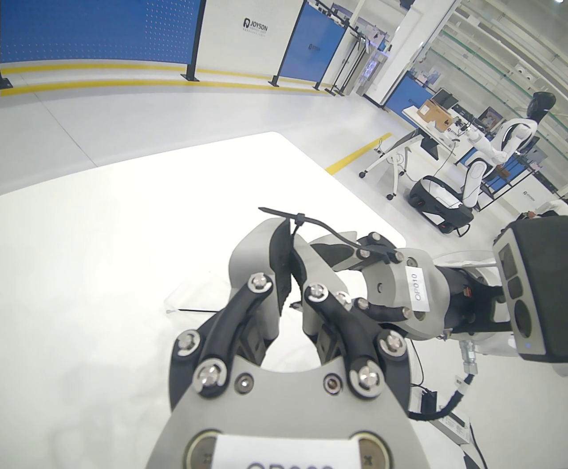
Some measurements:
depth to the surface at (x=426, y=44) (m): 4.06
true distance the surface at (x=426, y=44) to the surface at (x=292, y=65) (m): 3.28
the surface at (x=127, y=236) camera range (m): 0.32
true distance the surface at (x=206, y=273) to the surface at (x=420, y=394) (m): 1.32
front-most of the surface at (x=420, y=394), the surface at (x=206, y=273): surface at (x=206, y=273)
